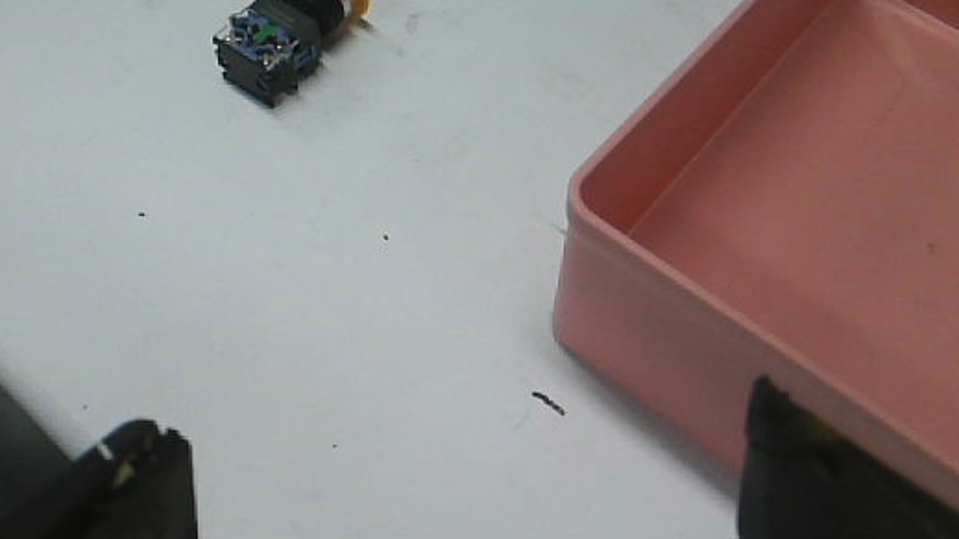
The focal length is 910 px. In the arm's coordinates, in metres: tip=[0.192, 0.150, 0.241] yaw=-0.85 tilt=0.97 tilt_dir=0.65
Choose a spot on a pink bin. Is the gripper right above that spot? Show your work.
Pink bin: pixel (812, 215)
Spot straight below the gripper: below the image
Error right in the image: about 0.185 m
Error up in the image: about 0.204 m
Image right, in the arm's axes = (cos(yaw), sin(yaw)) = (cos(-0.85), sin(-0.85)) = (0.660, -0.751)
Image up, in the arm's axes = (-sin(yaw), cos(yaw)) = (0.751, 0.660)
Move = error right * image right + error up * image up = 0.185 * (0.660, -0.751) + 0.204 * (0.751, 0.660) = (0.275, -0.004) m
New position = tip + move = (0.192, 0.150) + (0.275, -0.004) = (0.467, 0.146) m
Distance to move = sqrt(0.275^2 + (-0.004)^2) = 0.275 m
Lined up (within 0.02 m)? 0.275 >= 0.02, so no
